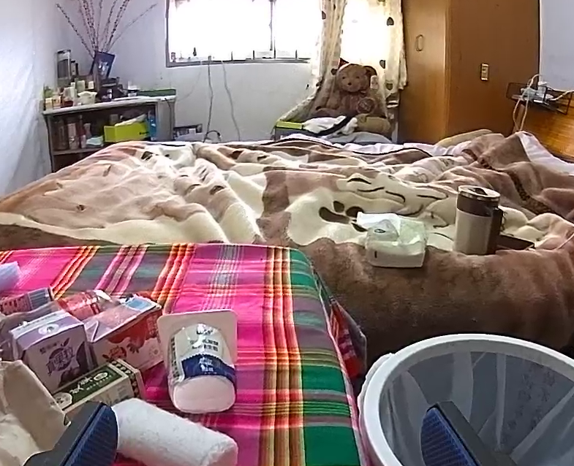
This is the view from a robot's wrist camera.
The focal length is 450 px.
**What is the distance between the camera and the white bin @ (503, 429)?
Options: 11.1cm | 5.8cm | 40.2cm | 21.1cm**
40.2cm

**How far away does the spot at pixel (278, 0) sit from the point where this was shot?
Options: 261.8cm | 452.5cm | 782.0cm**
261.8cm

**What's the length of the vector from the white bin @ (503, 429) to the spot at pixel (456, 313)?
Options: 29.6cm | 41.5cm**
29.6cm

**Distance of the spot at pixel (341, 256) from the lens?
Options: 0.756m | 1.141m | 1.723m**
0.756m

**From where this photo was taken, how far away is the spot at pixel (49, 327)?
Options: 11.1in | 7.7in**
11.1in

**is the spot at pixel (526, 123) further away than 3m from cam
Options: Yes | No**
No

